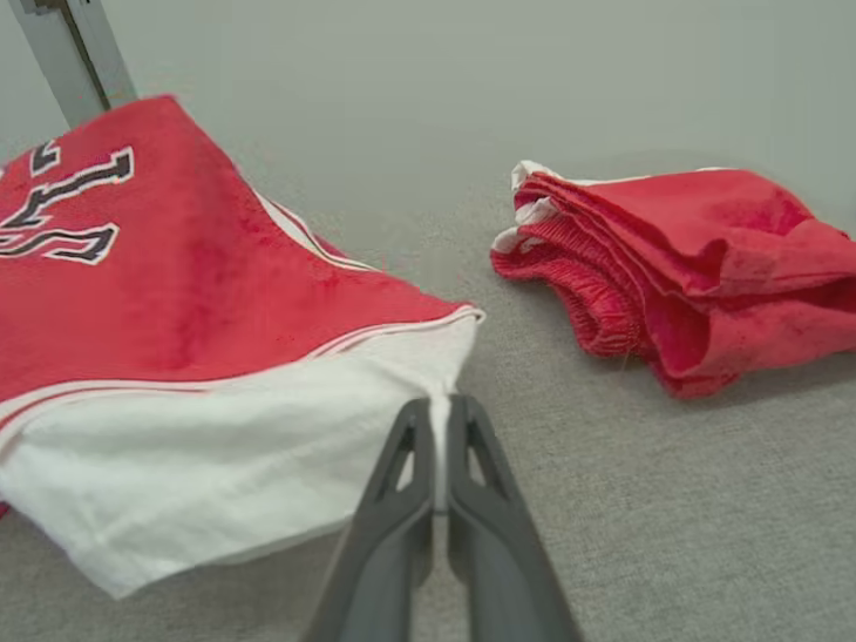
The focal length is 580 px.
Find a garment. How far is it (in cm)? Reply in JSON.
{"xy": [708, 281], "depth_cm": 19.5}
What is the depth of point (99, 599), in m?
0.187
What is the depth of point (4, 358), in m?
0.174
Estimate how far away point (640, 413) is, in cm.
22.8
